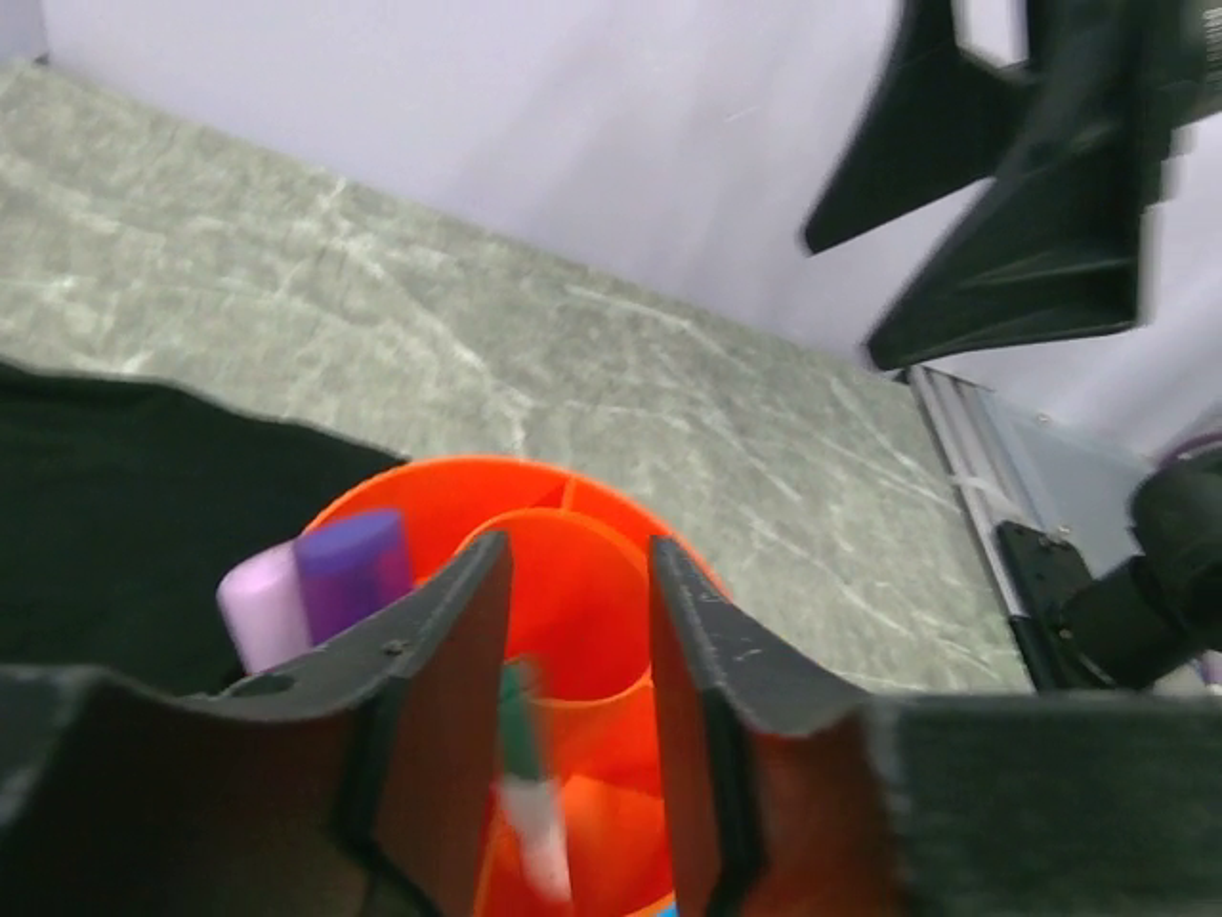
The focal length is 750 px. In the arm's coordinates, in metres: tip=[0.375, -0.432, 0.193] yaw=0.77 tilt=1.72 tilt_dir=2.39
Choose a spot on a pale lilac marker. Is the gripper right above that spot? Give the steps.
Pale lilac marker: pixel (260, 591)
Where the gripper would land: (437, 861)
Gap right in the image ≈ -0.060 m
Gap up in the image ≈ 0.000 m
Image right, in the arm's axes = (cos(yaw), sin(yaw)) = (cos(0.77), sin(0.77)) = (0.718, 0.696)
Image up, in the arm's axes = (-sin(yaw), cos(yaw)) = (-0.696, 0.718)
Move = gap right × image right + gap up × image up = -0.060 × (0.718, 0.696) + 0.000 × (-0.696, 0.718) = (-0.043, -0.042) m
New position = tip + move = (0.375, -0.432) + (-0.043, -0.042) = (0.332, -0.474) m
Length of the move = √((-0.043)² + (-0.042)²) = 0.060 m
Lined up (within 0.02 m)? 0.060 ≥ 0.02, so no
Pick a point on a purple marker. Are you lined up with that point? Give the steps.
Purple marker: pixel (354, 568)
Where the gripper would land: (437, 861)
Gap right in the image ≈ -0.042 m
Gap up in the image ≈ 0.004 m
Image right, in the arm's axes = (cos(yaw), sin(yaw)) = (cos(0.77), sin(0.77)) = (0.718, 0.696)
Image up, in the arm's axes = (-sin(yaw), cos(yaw)) = (-0.696, 0.718)
Move = gap right × image right + gap up × image up = -0.042 × (0.718, 0.696) + 0.004 × (-0.696, 0.718) = (-0.033, -0.026) m
New position = tip + move = (0.375, -0.432) + (-0.033, -0.026) = (0.342, -0.458) m
Length of the move = √((-0.033)² + (-0.026)²) = 0.042 m
Lined up (within 0.02 m)? 0.042 ≥ 0.02, so no
